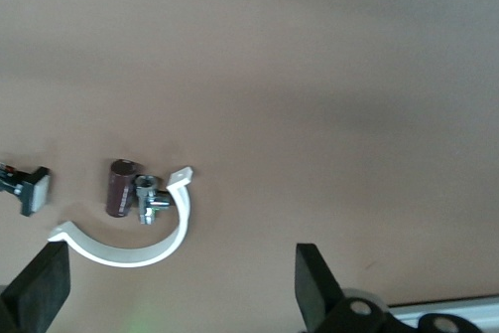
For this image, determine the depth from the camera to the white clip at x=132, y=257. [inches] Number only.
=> 19.0
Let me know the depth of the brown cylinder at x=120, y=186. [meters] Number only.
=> 0.418
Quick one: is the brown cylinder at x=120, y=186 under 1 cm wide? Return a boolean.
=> false
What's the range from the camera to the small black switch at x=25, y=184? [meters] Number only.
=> 0.422
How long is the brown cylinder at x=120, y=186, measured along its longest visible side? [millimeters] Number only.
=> 67
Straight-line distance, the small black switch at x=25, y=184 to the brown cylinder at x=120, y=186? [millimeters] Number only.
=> 107
